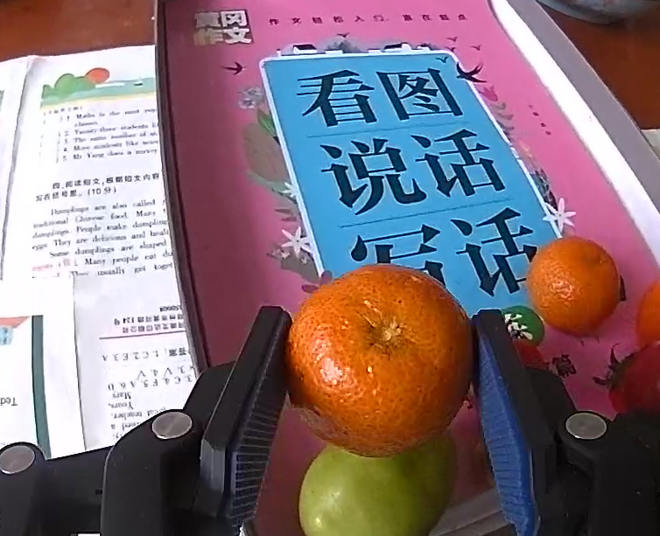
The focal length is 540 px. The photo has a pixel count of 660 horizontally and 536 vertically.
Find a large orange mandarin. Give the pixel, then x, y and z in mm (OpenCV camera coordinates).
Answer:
(379, 359), at (9, 17, 100)

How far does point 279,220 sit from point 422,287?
11.5 centimetres

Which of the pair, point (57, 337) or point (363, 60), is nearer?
point (57, 337)

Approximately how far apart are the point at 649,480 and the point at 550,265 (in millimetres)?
138

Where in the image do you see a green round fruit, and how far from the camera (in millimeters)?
[375,504], 132 millimeters

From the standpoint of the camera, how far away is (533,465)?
0.075 m

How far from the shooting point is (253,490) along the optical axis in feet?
0.283

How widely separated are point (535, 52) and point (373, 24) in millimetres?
103

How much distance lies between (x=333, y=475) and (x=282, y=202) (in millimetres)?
117

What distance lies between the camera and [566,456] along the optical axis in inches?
3.01

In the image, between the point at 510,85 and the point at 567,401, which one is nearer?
the point at 567,401

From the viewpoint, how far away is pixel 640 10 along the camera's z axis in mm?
333

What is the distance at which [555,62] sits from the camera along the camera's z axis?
0.283 metres

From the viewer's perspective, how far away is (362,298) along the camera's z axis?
0.107m

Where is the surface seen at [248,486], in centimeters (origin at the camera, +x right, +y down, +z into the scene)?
(-1.4, 3.6, 8.3)

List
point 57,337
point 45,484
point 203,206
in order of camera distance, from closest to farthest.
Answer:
point 45,484, point 57,337, point 203,206

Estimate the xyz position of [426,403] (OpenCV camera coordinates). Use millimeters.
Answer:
(18, 27, 101)

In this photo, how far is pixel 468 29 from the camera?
0.303m

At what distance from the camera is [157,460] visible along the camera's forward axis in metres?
0.076
